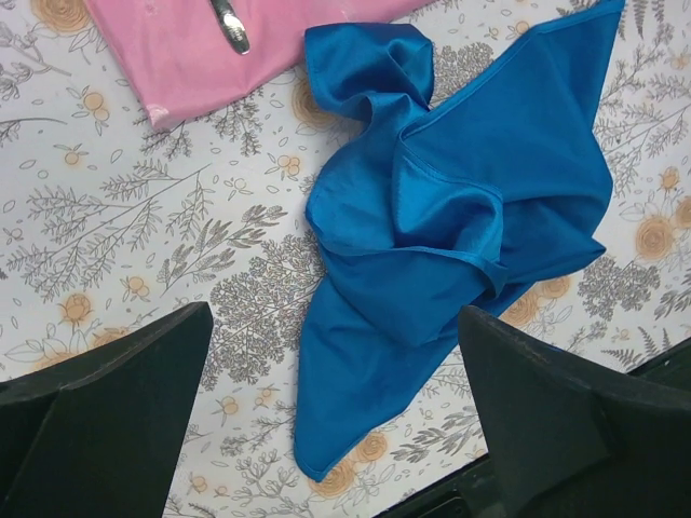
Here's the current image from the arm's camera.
Query: What's the depth to the spot at pixel x=580, y=153? Roughly is fine.
Result: Around 32 cm
Query: Judge whether the spot at pixel x=478, y=73 lies more than 10 cm away from the camera.
Result: Yes
Query: Estimate the camera's range to the spot at pixel x=601, y=176. Roughly is fine.
Result: Around 32 cm
Query: How far back from the lens is the spot at pixel x=520, y=493? Roughly is fine.
Result: Around 10 cm
Query: Estimate the camera's range to the spot at pixel x=173, y=275. Roughly is fine.
Result: Around 32 cm
